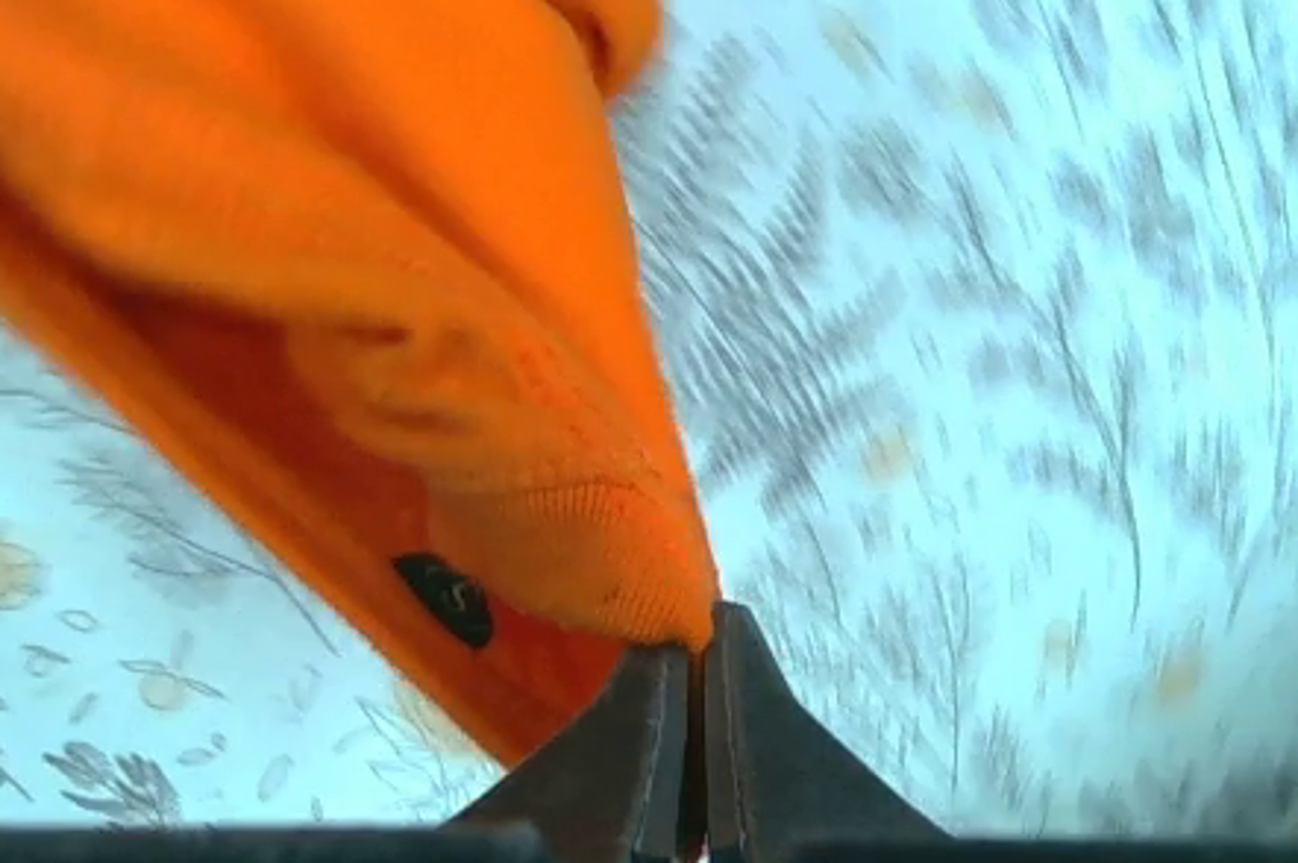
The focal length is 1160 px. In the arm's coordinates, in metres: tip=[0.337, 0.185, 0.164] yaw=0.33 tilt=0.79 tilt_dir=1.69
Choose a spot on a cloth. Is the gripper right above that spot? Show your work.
Cloth: pixel (218, 66)
Spot straight below the gripper: (584, 496)
Error right in the picture ≈ -0.073 m
Error up in the picture ≈ 0.087 m
Picture right, in the arm's axes = (cos(yaw), sin(yaw)) = (cos(0.33), sin(0.33)) = (0.946, 0.324)
Picture up, in the arm's axes = (-sin(yaw), cos(yaw)) = (-0.324, 0.946)
Move = error right · picture right + error up · picture up = -0.073 · (0.946, 0.324) + 0.087 · (-0.324, 0.946) = (-0.097, 0.059) m
Target = tip + move = (0.337, 0.185) + (-0.097, 0.059) = (0.240, 0.244) m
Length of the move = √((-0.097)² + 0.059²) = 0.114 m
Lined up (within 0.02 m)? 0.114 ≥ 0.02, so no
